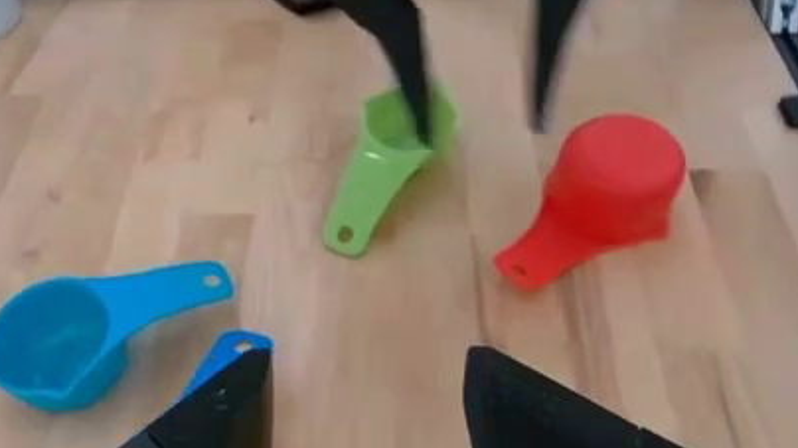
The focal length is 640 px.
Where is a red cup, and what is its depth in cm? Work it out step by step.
Location: (611, 188)
Opposite edges: (564, 272), (654, 123)
Apparent span = sqrt((654 - 564)^2 + (272 - 123)^2) = 174 px
Real span ≈ 10.4 cm
Depth = focal length * real span / apparent span = 640 * 10.4 / 174 = 38.3 cm
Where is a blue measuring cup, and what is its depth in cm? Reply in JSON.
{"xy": [50, 354], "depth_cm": 37.3}
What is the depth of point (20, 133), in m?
0.500
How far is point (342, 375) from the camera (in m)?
0.357
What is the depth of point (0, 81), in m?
0.542
